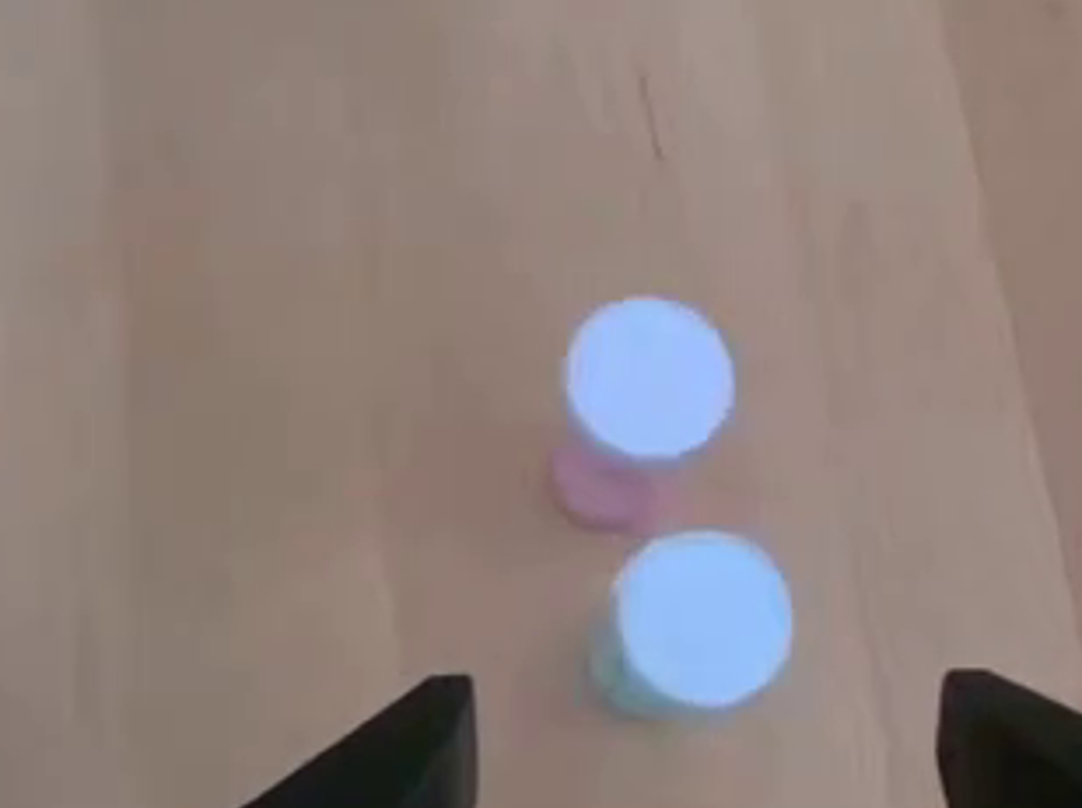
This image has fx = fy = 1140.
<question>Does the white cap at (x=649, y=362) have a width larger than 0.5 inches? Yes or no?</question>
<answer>yes</answer>
